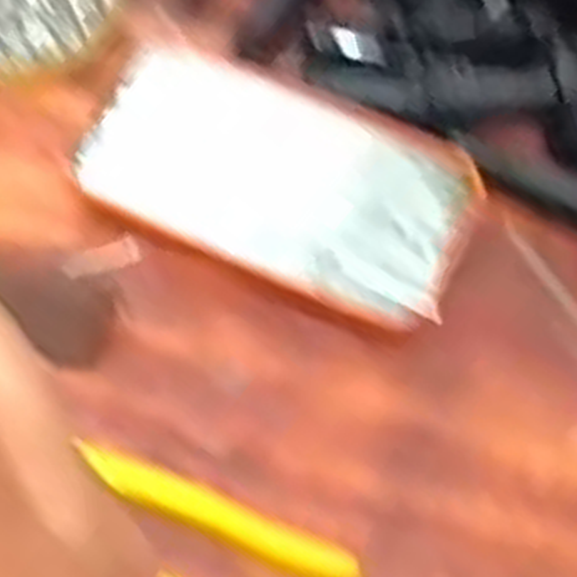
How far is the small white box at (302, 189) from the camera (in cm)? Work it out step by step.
Endpoints: (100, 111), (460, 254)
Physical span ≈ 14.5 cm
Span in the image = sqrt((460 - 100)^2 + (254 - 111)^2) = 387 px
Focal length ≈ 1220 px
Distance from the camera = focal length * physical span / span in the image = 1220 * 14.5 / 387 = 45.7 cm
